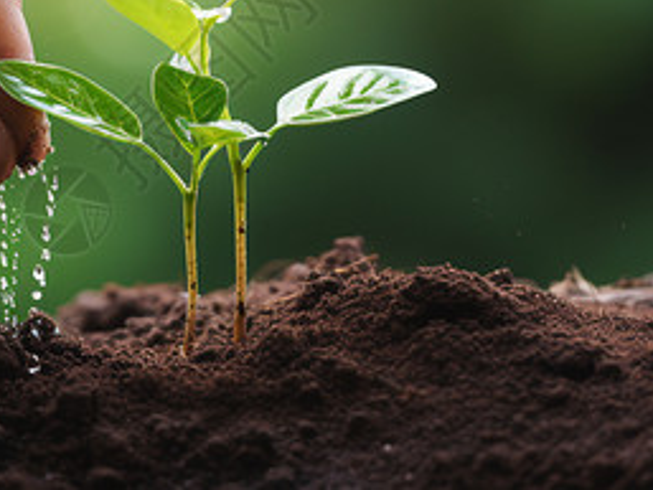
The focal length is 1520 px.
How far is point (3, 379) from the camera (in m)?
0.349
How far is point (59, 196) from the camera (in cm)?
39.8
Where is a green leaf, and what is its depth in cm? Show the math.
Pixel: (349, 95)
Opposite edges: (278, 110), (428, 77)
Size in the image = √((428 − 278)² + (110 − 77)²) = 154 px
Physical size ≈ 3.4 cm
Depth = focal length × physical size / size in the image = 1520 × 3.4 / 154 = 33.6 cm
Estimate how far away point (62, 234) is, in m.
0.397
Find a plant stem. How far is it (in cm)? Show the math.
Pixel: (240, 242)
Opposite edges: (235, 145), (242, 344)
Size in the image = √((242 − 235)² + (344 − 145)²) = 199 px
Physical size ≈ 4.6 cm
Depth = focal length × physical size / size in the image = 1520 × 4.6 / 199 = 35.1 cm
